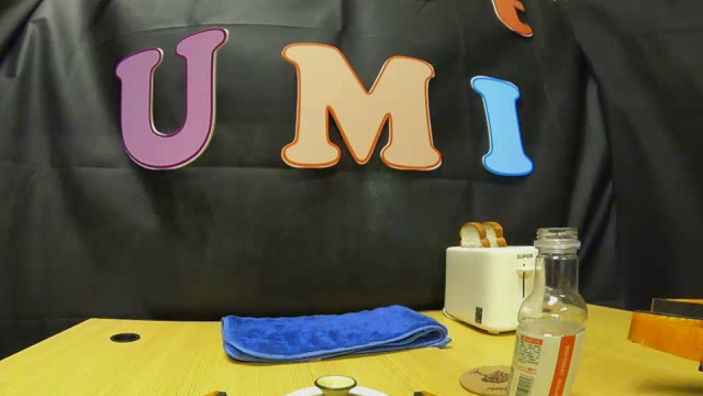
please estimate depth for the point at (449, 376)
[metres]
Depth: 0.365 m.

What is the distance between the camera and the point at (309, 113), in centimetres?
Estimated at 71.1 cm.

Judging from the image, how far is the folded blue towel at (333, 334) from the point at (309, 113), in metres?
0.489 m or so.

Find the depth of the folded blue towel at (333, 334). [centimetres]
About 48.6 cm from the camera.

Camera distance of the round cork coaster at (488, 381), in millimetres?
That's 333 mm.

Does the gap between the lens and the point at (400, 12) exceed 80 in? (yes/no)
No

